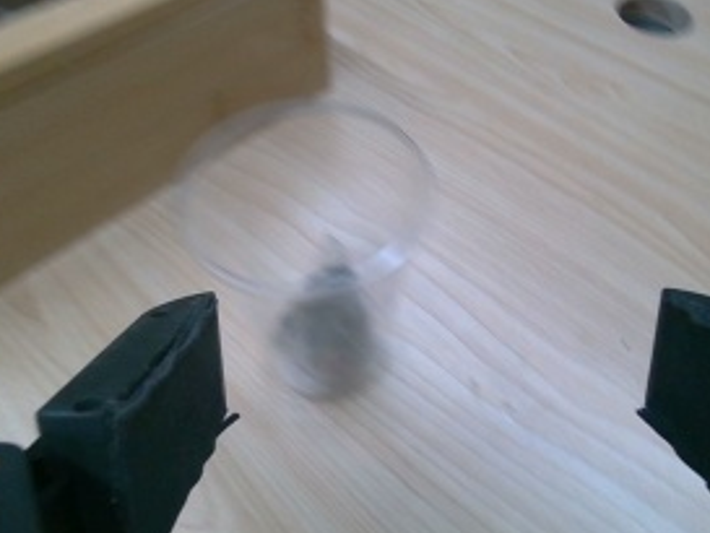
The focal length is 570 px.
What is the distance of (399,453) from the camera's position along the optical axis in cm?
20.7

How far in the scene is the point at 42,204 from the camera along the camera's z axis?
24.3cm

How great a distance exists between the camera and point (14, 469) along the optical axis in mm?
61

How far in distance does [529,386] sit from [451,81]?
190 millimetres

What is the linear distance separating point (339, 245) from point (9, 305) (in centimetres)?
14.3

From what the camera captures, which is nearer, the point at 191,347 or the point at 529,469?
the point at 191,347

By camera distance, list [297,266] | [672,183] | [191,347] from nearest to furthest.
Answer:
[191,347], [297,266], [672,183]

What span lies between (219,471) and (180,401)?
0.455ft

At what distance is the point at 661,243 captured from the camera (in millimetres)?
259

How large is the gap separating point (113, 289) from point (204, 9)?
125 mm

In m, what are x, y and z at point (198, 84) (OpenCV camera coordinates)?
(-0.070, -0.082, 0.262)

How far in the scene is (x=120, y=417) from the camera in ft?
0.21

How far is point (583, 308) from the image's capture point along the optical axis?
24.0cm

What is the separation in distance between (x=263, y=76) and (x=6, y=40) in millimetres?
111

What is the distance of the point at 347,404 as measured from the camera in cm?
21.8

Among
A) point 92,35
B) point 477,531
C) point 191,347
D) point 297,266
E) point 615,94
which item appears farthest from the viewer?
point 615,94

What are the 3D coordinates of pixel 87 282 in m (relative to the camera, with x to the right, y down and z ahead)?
(-0.117, 0.007, 0.253)

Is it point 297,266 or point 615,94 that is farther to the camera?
point 615,94

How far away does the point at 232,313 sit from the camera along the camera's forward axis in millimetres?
242

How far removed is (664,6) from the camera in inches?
14.94

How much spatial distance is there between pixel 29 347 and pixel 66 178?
71mm

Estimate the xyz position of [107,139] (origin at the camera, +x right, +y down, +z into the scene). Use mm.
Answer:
(-104, -54, 246)

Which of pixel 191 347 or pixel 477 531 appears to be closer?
pixel 191 347
